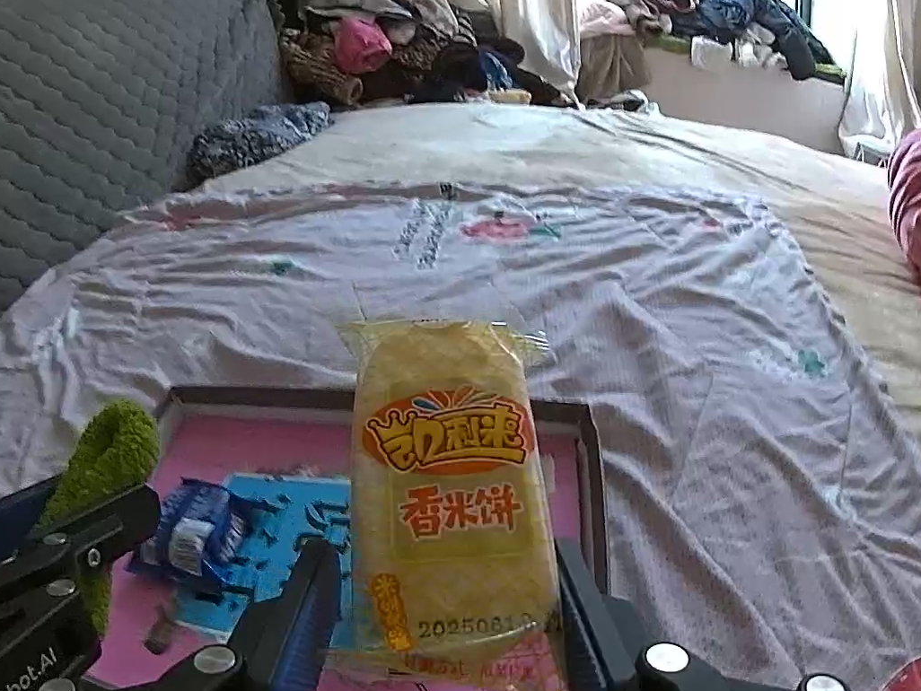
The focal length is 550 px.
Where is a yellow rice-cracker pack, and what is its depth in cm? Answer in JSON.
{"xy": [453, 494], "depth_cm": 10.6}
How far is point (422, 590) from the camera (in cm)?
9.6
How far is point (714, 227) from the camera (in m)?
0.612
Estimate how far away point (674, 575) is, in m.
0.275
